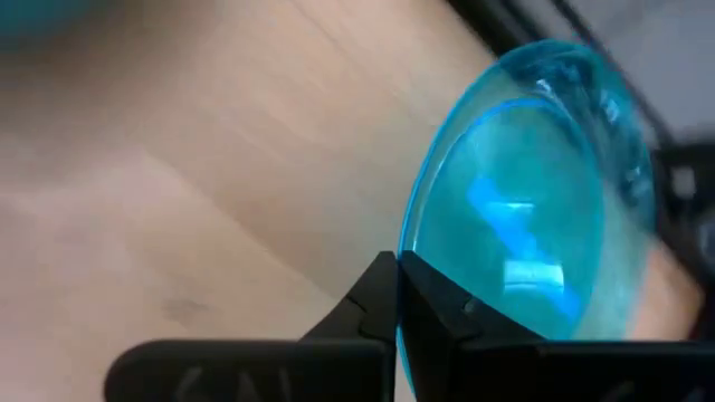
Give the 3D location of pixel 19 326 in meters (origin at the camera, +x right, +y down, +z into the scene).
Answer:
(-0.122, 0.044, 0.130)

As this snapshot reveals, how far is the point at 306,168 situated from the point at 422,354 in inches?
4.14

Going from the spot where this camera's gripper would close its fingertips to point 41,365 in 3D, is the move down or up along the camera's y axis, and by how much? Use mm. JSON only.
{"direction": "down", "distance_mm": 40}

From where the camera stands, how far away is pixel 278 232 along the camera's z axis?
0.159 meters

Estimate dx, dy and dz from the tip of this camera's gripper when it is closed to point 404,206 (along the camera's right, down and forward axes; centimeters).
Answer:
(1.1, -1.7, 6.9)

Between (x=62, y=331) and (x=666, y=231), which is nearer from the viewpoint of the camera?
(x=62, y=331)

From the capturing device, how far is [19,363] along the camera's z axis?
0.424 ft

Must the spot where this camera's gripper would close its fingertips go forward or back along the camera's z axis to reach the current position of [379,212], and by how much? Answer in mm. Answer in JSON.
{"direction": "forward", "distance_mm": 65}

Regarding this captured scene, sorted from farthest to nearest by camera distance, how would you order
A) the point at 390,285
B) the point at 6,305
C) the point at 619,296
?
the point at 619,296, the point at 6,305, the point at 390,285

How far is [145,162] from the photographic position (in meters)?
0.144

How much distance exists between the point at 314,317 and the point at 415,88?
120mm

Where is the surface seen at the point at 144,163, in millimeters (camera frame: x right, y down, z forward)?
(-86, -16, 143)

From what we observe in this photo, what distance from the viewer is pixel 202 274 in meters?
0.149

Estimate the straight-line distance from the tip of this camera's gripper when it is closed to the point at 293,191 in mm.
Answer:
70

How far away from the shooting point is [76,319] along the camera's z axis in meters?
0.135

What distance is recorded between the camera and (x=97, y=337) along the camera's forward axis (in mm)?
137

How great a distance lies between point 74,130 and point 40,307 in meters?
0.067

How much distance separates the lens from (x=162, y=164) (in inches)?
5.72

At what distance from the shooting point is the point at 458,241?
14.0cm

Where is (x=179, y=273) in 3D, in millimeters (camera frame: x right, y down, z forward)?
(-73, 28, 146)

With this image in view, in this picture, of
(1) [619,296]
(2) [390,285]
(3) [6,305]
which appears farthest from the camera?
(1) [619,296]

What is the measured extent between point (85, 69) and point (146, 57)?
0.072 feet

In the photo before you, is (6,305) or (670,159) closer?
(6,305)

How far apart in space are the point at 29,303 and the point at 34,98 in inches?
2.94

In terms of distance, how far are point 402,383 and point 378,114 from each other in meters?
0.130

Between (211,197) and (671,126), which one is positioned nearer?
(211,197)

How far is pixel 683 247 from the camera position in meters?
0.237
